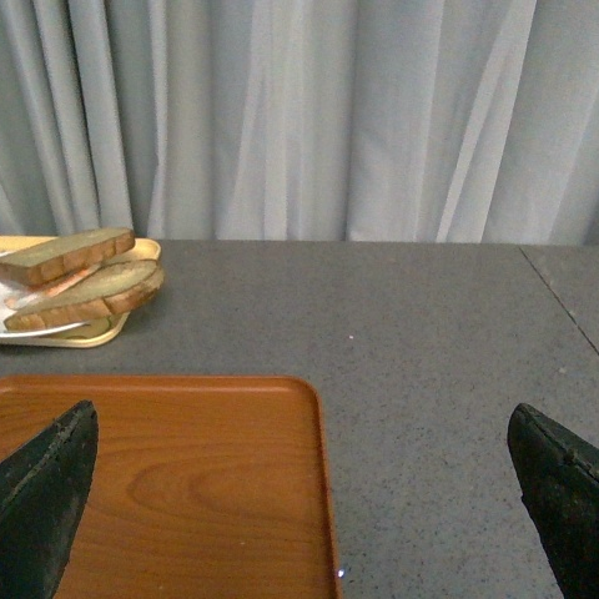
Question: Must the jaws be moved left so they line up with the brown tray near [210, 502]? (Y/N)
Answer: Y.

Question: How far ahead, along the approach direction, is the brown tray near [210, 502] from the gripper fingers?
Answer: 158 mm.

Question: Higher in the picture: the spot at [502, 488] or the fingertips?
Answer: The fingertips.

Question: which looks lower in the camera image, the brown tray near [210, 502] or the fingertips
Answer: The brown tray near [210, 502].

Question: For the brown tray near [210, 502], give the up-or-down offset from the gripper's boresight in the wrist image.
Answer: 227 mm down.

